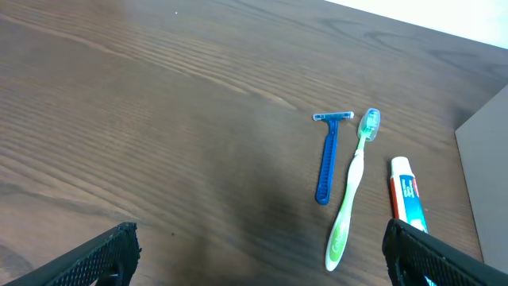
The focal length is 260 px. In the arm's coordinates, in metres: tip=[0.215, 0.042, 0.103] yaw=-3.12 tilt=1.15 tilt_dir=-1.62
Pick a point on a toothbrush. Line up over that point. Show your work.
Toothbrush: pixel (371, 119)
Going straight down, the gripper lands: below the image
Offset right in the image ≈ 0.145 m
Offset up in the image ≈ 0.168 m
Image right, in the arm's axes = (cos(yaw), sin(yaw)) = (cos(-3.12), sin(-3.12)) = (-1.000, -0.022)
Image up, in the arm's axes = (-sin(yaw), cos(yaw)) = (0.022, -1.000)
Move = offset right · image right + offset up · image up = 0.145 · (-1.000, -0.022) + 0.168 · (0.022, -1.000) = (-0.141, -0.171) m
New position = tip + move = (0.215, 0.042) + (-0.141, -0.171) = (0.074, -0.129) m
Distance to move = √((-0.141)² + (-0.171)²) = 0.222 m
Already lined up (within 0.02 m)? 0.222 ≥ 0.02, so no
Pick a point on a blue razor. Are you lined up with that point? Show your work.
Blue razor: pixel (332, 118)
Going straight down, the gripper lands: below the image
Offset right in the image ≈ 0.106 m
Offset up in the image ≈ 0.177 m
Image right, in the arm's axes = (cos(yaw), sin(yaw)) = (cos(-3.12), sin(-3.12)) = (-1.000, -0.022)
Image up, in the arm's axes = (-sin(yaw), cos(yaw)) = (0.022, -1.000)
Move = offset right · image right + offset up · image up = 0.106 · (-1.000, -0.022) + 0.177 · (0.022, -1.000) = (-0.102, -0.179) m
New position = tip + move = (0.215, 0.042) + (-0.102, -0.179) = (0.113, -0.137) m
Distance to move = √((-0.102)² + (-0.179)²) = 0.206 m
Lined up (within 0.02 m)? 0.206 ≥ 0.02, so no
